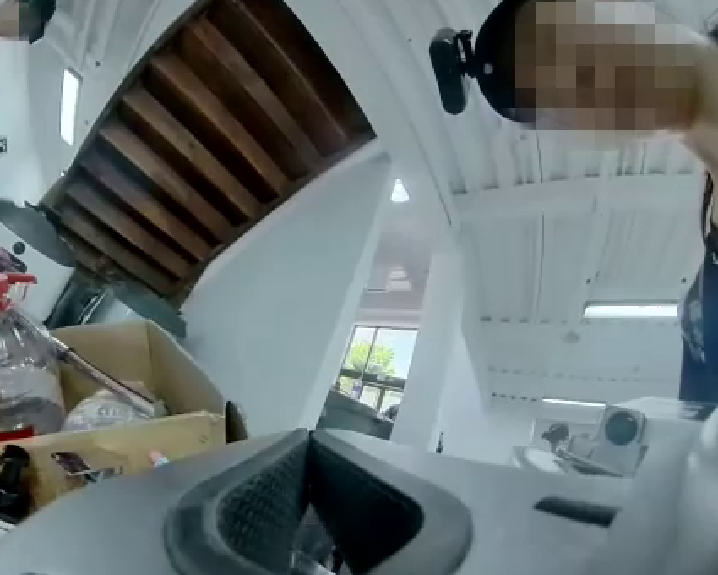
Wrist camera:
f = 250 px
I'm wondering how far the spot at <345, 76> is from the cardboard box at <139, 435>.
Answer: About 1.59 m
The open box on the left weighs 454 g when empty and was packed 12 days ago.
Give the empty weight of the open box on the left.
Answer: 454 g
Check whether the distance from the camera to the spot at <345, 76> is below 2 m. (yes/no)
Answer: Yes
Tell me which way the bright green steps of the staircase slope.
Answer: The steps of the staircase are brown wood, not bright green.
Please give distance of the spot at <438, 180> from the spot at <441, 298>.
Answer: About 0.78 m
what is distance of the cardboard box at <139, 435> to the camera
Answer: About 0.22 m
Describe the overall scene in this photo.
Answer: The view looks up from a gripper inside a bright room with white walls and a white ribbed ceiling. A wooden staircase is seen from below at the upper left, with an open box of assorted items beneath it. A person with a blurred face and a black device on their head leans in at the upper right, and a window with greenery outside is visible in the background.
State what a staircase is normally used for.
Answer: Walking between floors
